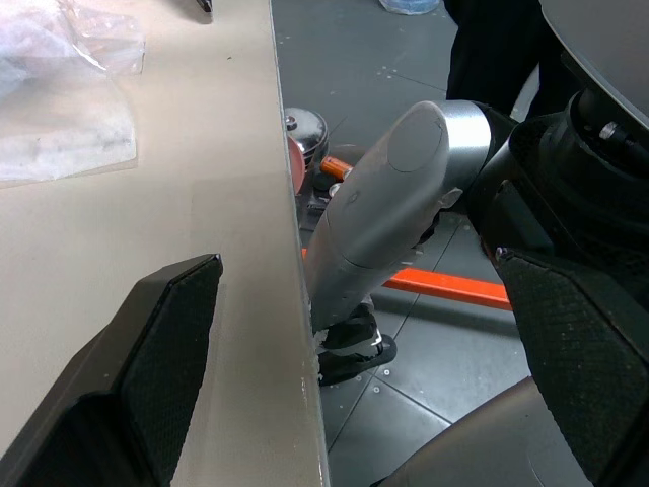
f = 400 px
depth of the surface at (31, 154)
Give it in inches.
5.9 in
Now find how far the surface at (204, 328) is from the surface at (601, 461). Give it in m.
0.079 m
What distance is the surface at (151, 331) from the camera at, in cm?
6.6 cm
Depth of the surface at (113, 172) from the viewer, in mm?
145 mm
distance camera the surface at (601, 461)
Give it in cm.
6.4 cm
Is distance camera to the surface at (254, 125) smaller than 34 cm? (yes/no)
yes
